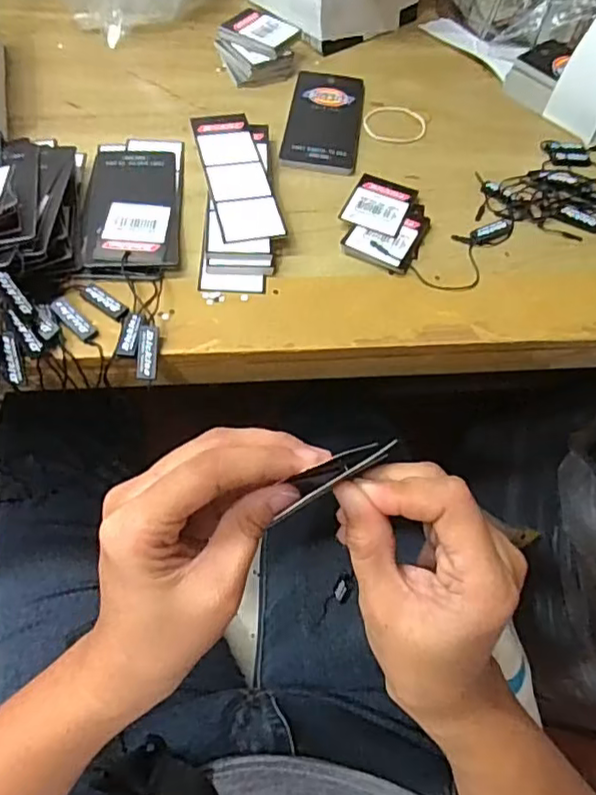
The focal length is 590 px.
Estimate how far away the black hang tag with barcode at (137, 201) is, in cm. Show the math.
Edge pixels: (126, 147), (126, 269)
Real span ≈ 7.3 cm
Apparent span = 269 - 147 = 122 px
Distance from the camera = focal length * real span / apparent span = 590 * 7.3 / 122 = 35.3 cm
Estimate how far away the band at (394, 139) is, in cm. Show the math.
Edge pixels: (362, 123), (427, 127)
Real span ≈ 4.6 cm
Apparent span = sqrt((427 - 362)^2 + (127 - 123)^2) = 65 px
Distance from the camera = focal length * real span / apparent span = 590 * 4.6 / 65 = 41.8 cm
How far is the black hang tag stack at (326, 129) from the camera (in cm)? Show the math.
Edge pixels: (330, 74), (315, 169)
Real span ≈ 6.8 cm
Apparent span = sqrt((330 - 315)^2 + (169 - 74)^2) = 96 px
Distance from the camera = focal length * real span / apparent span = 590 * 6.8 / 96 = 41.8 cm
